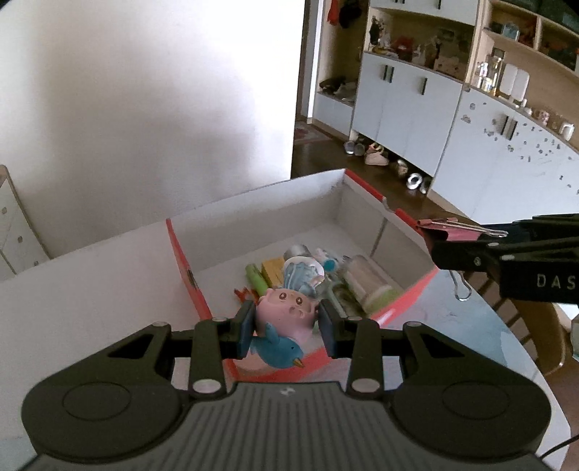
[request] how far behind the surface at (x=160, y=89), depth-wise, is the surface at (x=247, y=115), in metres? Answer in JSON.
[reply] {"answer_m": 0.27}
